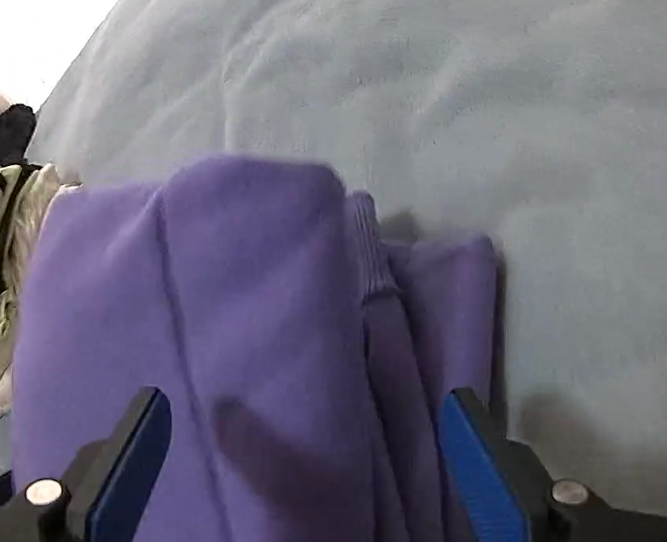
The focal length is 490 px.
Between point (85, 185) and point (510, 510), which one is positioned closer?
point (510, 510)

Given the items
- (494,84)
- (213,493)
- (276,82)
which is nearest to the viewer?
(213,493)

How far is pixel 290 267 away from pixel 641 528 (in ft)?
0.36

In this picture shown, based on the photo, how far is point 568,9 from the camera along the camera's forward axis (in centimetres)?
17.5

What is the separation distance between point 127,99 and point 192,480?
0.55 metres

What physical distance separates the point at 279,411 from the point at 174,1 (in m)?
0.64

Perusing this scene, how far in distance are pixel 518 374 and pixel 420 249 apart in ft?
0.19

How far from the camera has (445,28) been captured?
0.22 m

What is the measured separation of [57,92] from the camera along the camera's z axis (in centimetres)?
108.1

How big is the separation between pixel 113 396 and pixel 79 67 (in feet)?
3.64

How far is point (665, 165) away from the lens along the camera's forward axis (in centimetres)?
13.3

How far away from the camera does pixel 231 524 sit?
0.397 ft

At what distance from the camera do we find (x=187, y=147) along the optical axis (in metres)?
0.38

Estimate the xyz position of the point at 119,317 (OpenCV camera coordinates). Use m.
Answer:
(-0.071, 0.016, 0.151)

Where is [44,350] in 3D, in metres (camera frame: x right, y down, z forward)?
(-0.113, 0.032, 0.165)

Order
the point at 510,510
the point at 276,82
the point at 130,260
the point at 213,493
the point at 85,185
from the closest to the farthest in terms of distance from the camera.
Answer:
the point at 510,510, the point at 213,493, the point at 130,260, the point at 276,82, the point at 85,185

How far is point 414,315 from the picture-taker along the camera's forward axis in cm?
16.8

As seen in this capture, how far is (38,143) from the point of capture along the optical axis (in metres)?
0.96

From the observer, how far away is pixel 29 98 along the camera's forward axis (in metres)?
1.24

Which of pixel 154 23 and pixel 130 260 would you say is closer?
pixel 130 260

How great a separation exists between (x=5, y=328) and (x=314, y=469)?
49.5 centimetres

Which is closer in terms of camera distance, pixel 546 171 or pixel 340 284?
pixel 340 284

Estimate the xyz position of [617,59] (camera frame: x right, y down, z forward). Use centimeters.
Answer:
(11.2, -8.2, 15.4)
